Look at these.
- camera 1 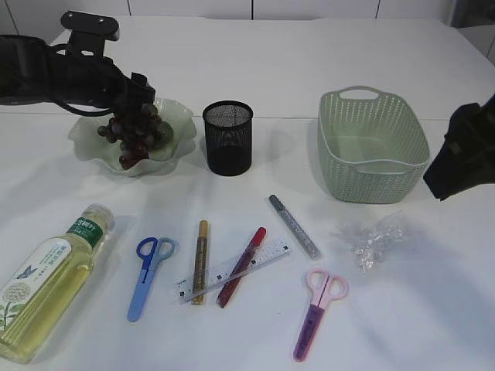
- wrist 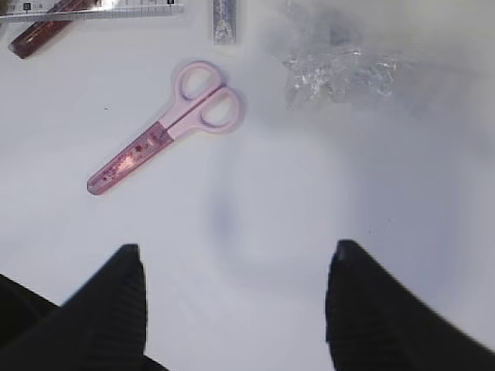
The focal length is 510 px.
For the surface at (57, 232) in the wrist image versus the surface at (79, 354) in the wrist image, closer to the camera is the surface at (79, 354) in the wrist image.
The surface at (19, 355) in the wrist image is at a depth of 7.6 cm.
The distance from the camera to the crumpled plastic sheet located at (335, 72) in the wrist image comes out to 34.4 cm.
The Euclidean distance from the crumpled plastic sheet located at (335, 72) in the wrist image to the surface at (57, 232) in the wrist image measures 22.4 cm.
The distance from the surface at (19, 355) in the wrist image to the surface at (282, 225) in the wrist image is 28.1 cm.
